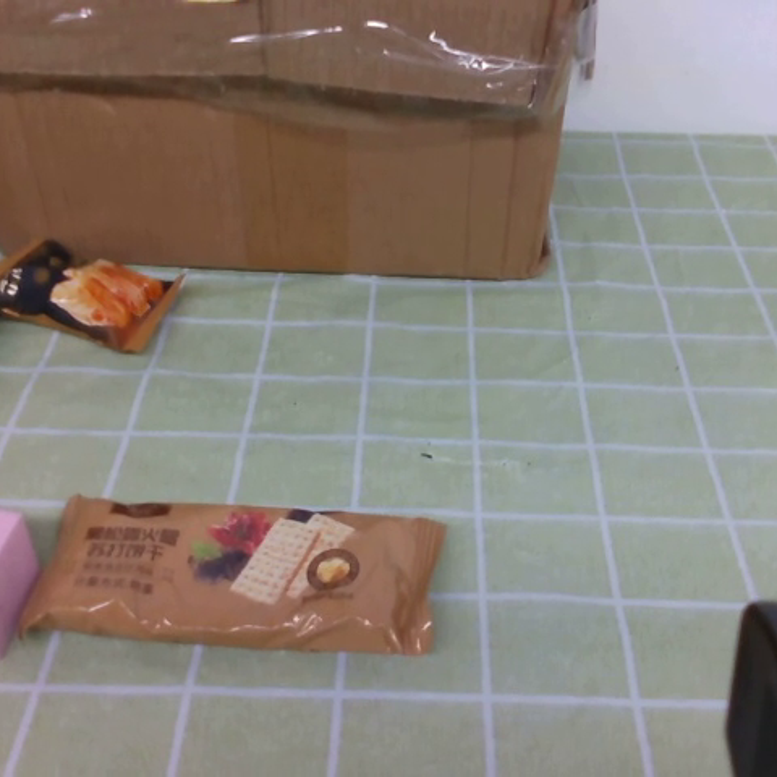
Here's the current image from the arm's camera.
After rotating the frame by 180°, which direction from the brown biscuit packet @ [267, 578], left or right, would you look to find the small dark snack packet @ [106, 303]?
Right

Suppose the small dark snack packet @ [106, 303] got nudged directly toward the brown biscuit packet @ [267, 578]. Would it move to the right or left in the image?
Right

